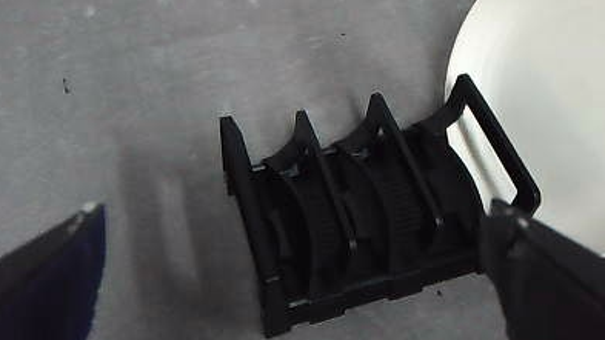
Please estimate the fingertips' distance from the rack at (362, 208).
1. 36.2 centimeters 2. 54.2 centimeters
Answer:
1
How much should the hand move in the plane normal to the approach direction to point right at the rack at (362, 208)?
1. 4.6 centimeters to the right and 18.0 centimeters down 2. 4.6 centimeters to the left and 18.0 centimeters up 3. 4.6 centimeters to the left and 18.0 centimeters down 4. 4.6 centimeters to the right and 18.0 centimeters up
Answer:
1
